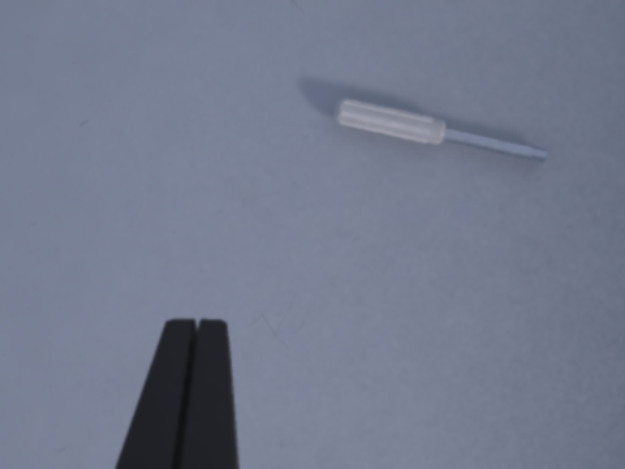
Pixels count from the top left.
From where this photo was taken, how far away is the screwdriver at (423, 129)?
About 398 millimeters
How far from the screwdriver at (423, 129) is the spot at (585, 355)?
About 190 millimeters
Looking at this photo, what's the depth of the spot at (460, 275)?
About 410 millimeters
Please tell me the depth of the spot at (87, 90) as seen from the camera.
About 433 millimeters
